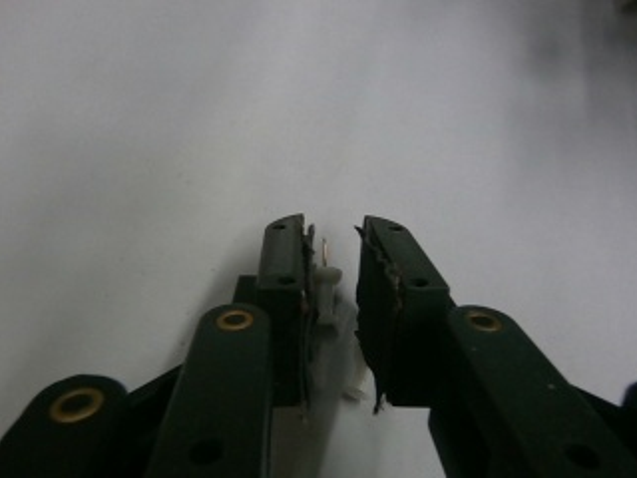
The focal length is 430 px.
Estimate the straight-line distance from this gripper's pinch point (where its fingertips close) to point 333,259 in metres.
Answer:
0.010

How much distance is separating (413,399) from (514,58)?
166 mm

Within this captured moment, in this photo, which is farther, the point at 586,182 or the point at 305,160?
the point at 586,182

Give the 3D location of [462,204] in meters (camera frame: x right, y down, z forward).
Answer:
(0.046, -0.011, 0.143)

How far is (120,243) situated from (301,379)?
0.060 m

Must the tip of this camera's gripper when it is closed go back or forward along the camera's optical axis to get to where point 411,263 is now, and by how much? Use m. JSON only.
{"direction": "back", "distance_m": 0.033}

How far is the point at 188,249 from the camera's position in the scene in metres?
0.111

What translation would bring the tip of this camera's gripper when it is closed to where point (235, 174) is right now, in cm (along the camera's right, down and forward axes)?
(-2.7, -2.1, 1.4)

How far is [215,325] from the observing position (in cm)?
6.7

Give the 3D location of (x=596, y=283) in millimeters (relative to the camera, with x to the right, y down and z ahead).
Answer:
(87, 14, 141)

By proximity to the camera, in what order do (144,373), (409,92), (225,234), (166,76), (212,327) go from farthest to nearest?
(409,92)
(166,76)
(225,234)
(144,373)
(212,327)

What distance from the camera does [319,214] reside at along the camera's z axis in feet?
0.415

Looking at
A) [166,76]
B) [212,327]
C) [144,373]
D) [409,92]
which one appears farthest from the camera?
[409,92]

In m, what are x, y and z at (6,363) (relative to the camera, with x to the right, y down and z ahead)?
(-0.067, 0.027, 0.088)

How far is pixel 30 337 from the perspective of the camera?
3.61 inches

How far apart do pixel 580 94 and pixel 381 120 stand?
0.097 m

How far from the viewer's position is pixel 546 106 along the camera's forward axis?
178 millimetres

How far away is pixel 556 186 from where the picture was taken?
158mm

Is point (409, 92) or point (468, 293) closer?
point (468, 293)

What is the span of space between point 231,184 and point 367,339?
6.2cm

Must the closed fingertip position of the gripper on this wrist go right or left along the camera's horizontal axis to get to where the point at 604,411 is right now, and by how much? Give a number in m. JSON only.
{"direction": "right", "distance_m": 0.036}

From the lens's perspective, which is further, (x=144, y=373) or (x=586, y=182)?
(x=586, y=182)

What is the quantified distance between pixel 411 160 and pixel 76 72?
0.109 metres

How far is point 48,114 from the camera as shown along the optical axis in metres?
0.119

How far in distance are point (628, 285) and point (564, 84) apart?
0.092m

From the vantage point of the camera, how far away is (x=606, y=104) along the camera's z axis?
0.617ft

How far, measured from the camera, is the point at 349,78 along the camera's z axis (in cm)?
15.7
